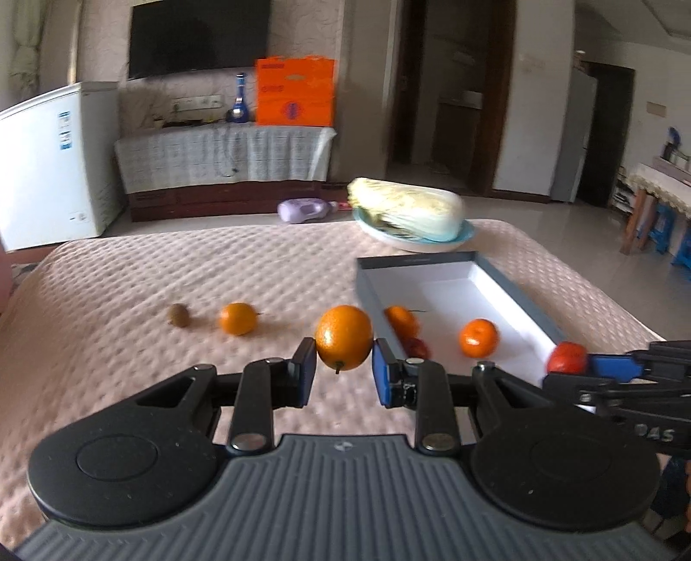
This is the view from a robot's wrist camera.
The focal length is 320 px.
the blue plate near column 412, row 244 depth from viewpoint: 17.9 in
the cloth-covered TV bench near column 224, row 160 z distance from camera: 61.4 in
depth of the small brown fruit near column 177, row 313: 11.8 in
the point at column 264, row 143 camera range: 61.7 in
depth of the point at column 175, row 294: 13.8 in
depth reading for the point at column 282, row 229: 20.3 in
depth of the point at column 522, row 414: 2.4 in
